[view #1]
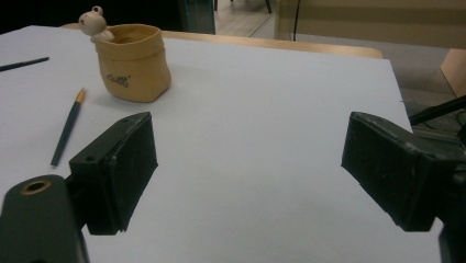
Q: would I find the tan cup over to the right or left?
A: left
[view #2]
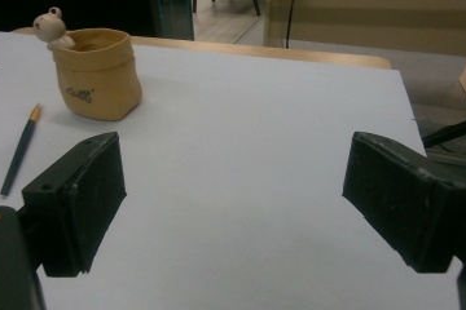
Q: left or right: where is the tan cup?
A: left
